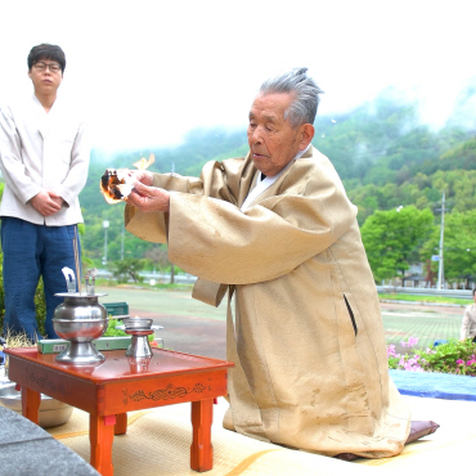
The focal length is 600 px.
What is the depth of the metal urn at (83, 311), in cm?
220.5
